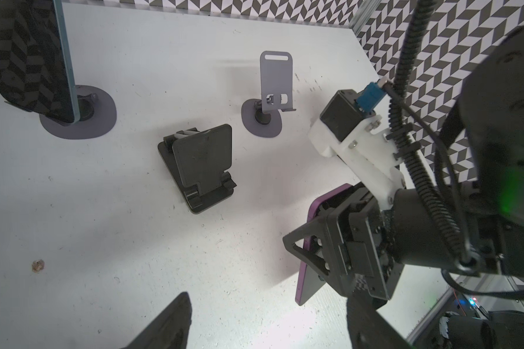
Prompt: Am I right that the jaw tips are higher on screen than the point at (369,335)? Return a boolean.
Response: True.

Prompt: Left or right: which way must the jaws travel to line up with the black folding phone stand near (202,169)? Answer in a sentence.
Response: The lateral correction needed for the black folding phone stand near (202,169) is to the left.

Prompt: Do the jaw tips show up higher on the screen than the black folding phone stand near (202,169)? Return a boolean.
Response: False.

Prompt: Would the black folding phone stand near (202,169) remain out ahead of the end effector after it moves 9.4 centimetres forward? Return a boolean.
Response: true

